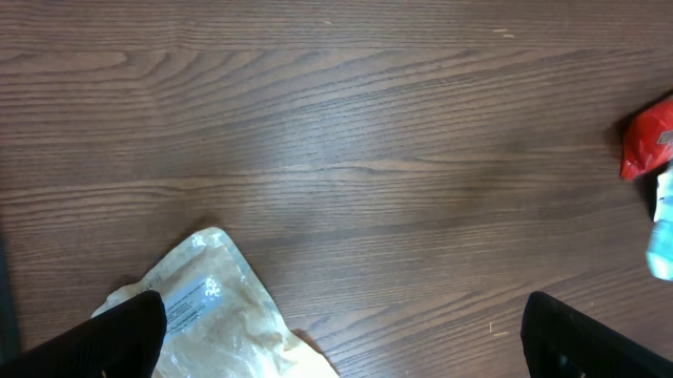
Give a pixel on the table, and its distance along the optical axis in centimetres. (337, 125), 36.7 centimetres
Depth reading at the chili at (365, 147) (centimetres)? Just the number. No chili visible
